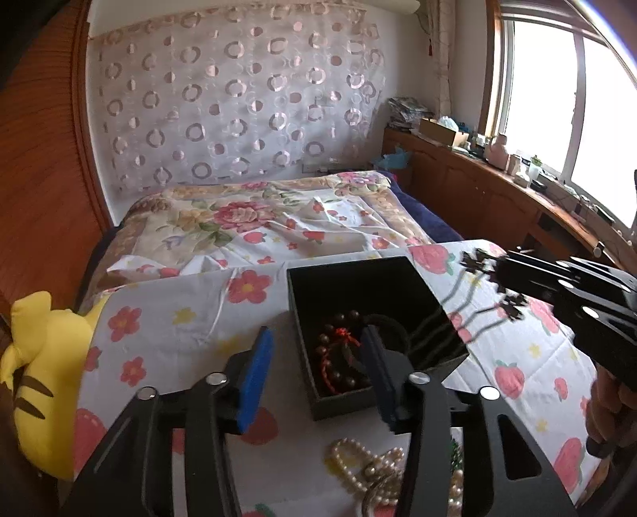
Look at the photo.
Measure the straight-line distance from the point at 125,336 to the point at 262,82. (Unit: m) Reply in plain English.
They're about 1.86 m apart.

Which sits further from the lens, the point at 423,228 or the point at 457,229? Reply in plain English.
It's the point at 457,229.

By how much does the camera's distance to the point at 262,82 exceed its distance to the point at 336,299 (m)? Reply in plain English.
About 1.11 m.

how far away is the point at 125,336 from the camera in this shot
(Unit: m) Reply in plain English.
The depth is 0.21 m.

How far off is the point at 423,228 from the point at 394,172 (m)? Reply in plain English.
Best guess: 0.93 m.

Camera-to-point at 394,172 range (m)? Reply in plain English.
That's 1.69 m.

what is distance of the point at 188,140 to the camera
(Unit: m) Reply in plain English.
It's about 1.46 m away.

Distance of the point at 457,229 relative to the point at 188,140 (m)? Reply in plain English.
approx 2.04 m

